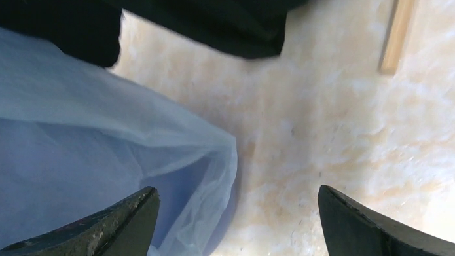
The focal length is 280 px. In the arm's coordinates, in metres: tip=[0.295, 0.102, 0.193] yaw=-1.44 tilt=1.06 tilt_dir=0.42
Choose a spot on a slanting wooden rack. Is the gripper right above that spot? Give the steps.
Slanting wooden rack: pixel (395, 38)
Spot straight below the gripper: (314, 188)
Offset right in the picture ≈ 0.085 m
Offset up in the picture ≈ 0.138 m
Picture right, in the arm's axes = (cos(yaw), sin(yaw)) = (cos(-1.44), sin(-1.44)) = (0.130, -0.991)
Picture up, in the arm's axes = (-sin(yaw), cos(yaw)) = (0.991, 0.130)
Move = offset right × picture right + offset up × picture up = 0.085 × (0.130, -0.991) + 0.138 × (0.991, 0.130) = (0.148, -0.066) m
Goal = tip + move = (0.295, 0.102) + (0.148, -0.066) = (0.443, 0.036) m
Length of the move = √(0.148² + (-0.066)²) = 0.162 m
Lined up (within 0.02 m)? 0.162 ≥ 0.02, so no
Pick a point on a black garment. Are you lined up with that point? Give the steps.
Black garment: pixel (234, 21)
Spot straight below the gripper: (314, 188)
Offset right in the picture ≈ -0.031 m
Offset up in the picture ≈ 0.130 m
Picture right, in the arm's axes = (cos(yaw), sin(yaw)) = (cos(-1.44), sin(-1.44)) = (0.130, -0.991)
Picture up, in the arm's axes = (-sin(yaw), cos(yaw)) = (0.991, 0.130)
Move = offset right × picture right + offset up × picture up = -0.031 × (0.130, -0.991) + 0.130 × (0.991, 0.130) = (0.125, 0.048) m
Goal = tip + move = (0.295, 0.102) + (0.125, 0.048) = (0.420, 0.150) m
Length of the move = √(0.125² + 0.048²) = 0.134 m
Lined up (within 0.02 m)? 0.134 ≥ 0.02, so no
